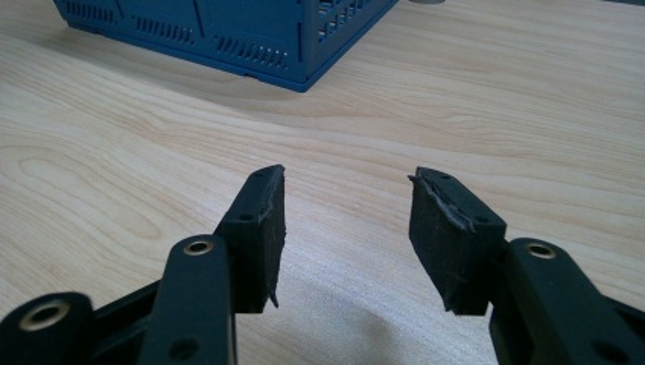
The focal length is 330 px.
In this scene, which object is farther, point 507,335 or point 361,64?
point 361,64

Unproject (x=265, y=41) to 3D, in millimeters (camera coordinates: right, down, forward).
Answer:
(-37, -93, 219)

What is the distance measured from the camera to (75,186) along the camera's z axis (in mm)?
168

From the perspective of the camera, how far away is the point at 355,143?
0.639 feet

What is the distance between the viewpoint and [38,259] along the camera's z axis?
13.9 centimetres

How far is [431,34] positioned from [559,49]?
0.360ft

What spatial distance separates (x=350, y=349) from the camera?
11.7 cm

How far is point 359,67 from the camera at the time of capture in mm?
258

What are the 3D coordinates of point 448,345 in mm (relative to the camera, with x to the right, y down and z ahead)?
(45, 59, 119)

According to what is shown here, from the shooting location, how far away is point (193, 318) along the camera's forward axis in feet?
0.165

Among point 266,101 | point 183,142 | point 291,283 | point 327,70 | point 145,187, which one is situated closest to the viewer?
point 291,283

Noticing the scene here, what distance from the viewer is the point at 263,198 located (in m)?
0.082

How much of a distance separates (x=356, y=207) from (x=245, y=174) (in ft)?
0.201

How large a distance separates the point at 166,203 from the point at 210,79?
11.7cm

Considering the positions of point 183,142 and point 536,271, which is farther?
point 183,142

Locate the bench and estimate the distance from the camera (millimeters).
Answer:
(472,92), 236 millimeters

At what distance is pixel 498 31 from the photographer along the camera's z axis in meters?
0.312

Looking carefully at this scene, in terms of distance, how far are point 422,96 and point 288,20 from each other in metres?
0.103
